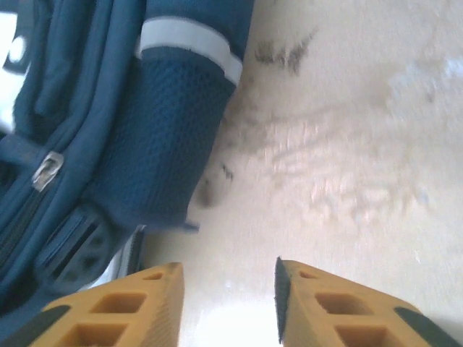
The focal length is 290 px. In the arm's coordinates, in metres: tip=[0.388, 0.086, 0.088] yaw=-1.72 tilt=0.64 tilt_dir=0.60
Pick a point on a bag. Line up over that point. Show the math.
Bag: pixel (131, 82)
Where the gripper would land: (293, 230)
Gap right in the picture ≈ -0.059 m
Gap up in the picture ≈ 0.075 m
Picture right, in the arm's axes = (cos(yaw), sin(yaw)) = (cos(-1.72), sin(-1.72)) = (-0.149, -0.989)
Picture up, in the arm's axes = (-sin(yaw), cos(yaw)) = (0.989, -0.149)
Move = gap right × picture right + gap up × picture up = -0.059 × (-0.149, -0.989) + 0.075 × (0.989, -0.149) = (0.083, 0.047) m
Goal = tip + move = (0.388, 0.086) + (0.083, 0.047) = (0.471, 0.133) m
Distance to move = √(0.083² + 0.047²) = 0.095 m
Lined up to begin with (within 0.02 m)? 0.095 ≥ 0.02, so no
